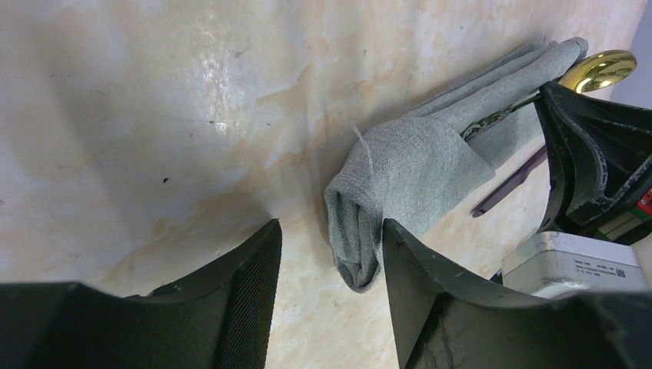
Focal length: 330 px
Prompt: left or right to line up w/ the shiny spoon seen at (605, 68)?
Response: Right!

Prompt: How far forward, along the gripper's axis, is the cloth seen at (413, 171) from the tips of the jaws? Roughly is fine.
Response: Something like 27 millimetres.

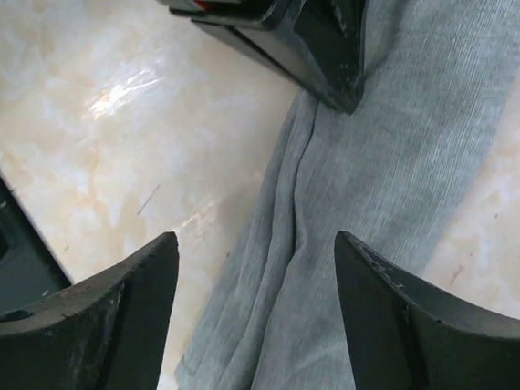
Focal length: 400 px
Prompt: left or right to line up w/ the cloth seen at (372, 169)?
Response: Right!

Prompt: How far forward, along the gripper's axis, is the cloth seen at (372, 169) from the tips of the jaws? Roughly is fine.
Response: Something like 39 millimetres.

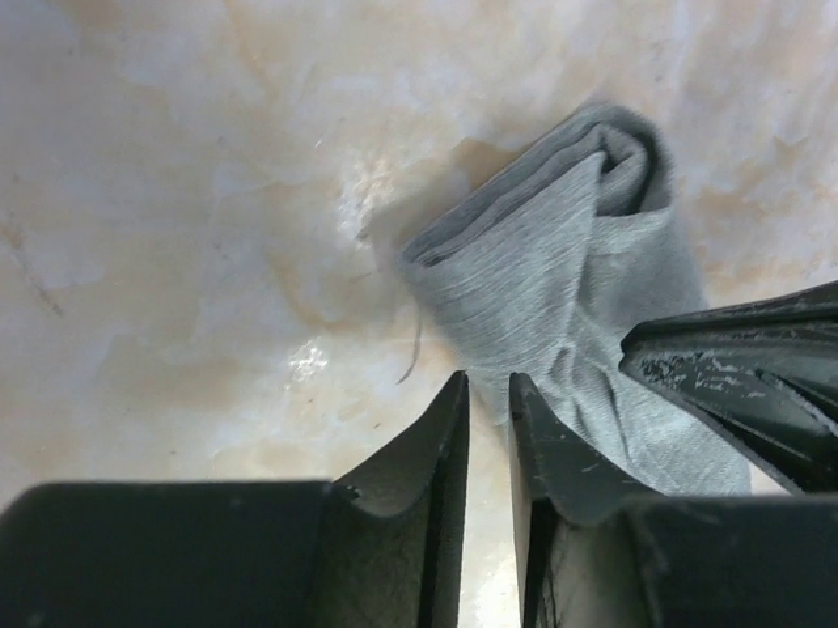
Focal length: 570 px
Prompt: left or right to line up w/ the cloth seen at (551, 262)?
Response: Right!

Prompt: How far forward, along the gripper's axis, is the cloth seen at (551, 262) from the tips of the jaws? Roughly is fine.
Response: Something like 26 millimetres.

